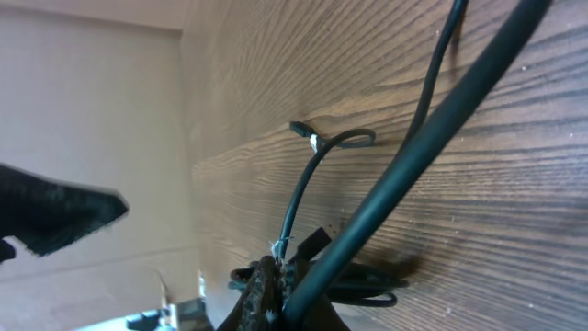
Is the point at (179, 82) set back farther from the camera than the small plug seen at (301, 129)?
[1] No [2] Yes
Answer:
[2]
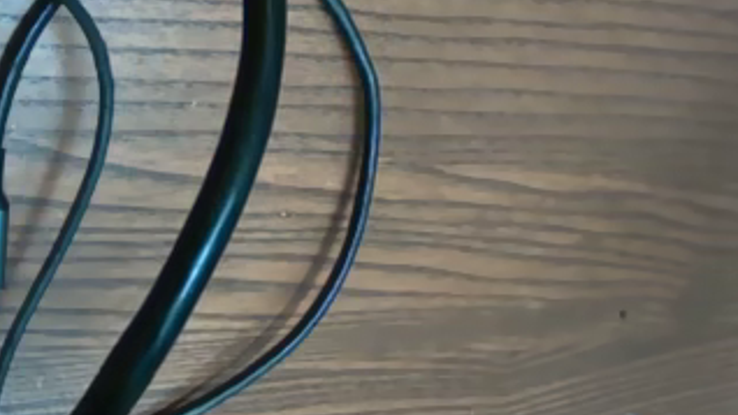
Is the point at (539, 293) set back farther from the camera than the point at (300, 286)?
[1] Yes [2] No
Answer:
[1]
